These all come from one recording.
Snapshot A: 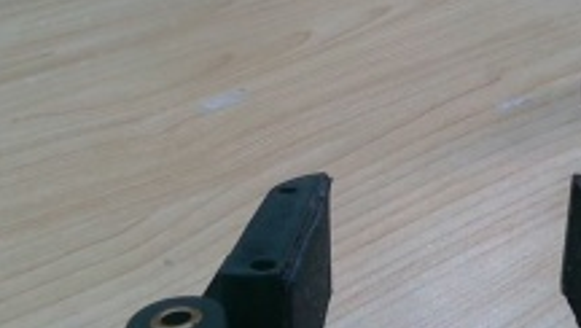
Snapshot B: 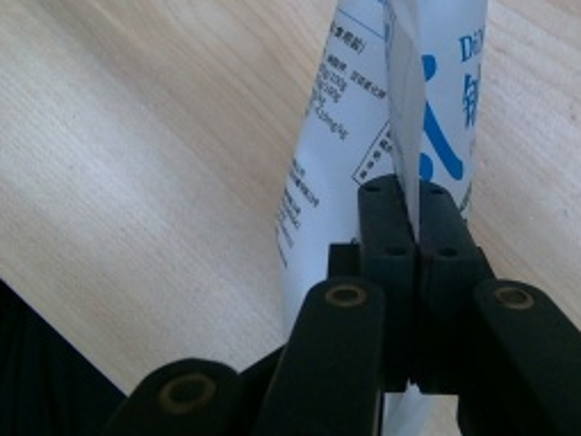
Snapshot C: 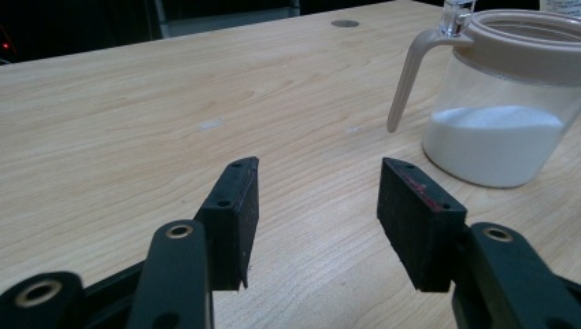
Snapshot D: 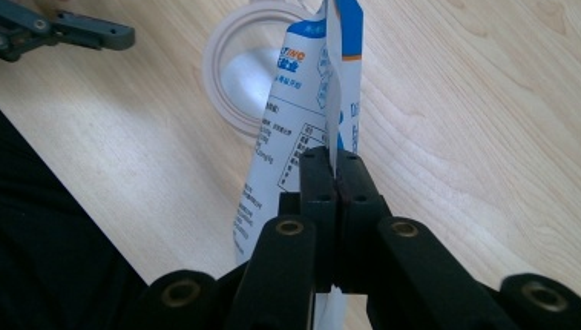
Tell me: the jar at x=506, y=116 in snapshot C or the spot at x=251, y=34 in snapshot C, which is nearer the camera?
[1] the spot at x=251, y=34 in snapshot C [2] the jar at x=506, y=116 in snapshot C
2
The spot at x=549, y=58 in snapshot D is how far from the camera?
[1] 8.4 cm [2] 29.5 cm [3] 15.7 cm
2
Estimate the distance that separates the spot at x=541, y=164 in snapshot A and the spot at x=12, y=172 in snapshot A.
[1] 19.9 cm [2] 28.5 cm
1
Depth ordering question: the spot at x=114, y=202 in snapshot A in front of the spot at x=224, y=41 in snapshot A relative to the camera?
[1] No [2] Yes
2
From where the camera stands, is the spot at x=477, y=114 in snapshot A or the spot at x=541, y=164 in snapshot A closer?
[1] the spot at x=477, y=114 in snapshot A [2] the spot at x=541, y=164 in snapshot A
2
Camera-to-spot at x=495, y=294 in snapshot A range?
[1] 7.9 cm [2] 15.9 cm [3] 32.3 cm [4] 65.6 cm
2
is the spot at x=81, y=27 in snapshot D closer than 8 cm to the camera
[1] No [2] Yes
1
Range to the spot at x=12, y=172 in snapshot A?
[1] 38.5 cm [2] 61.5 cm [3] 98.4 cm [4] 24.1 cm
4
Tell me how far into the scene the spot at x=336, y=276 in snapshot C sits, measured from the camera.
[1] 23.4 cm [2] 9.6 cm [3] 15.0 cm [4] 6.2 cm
3
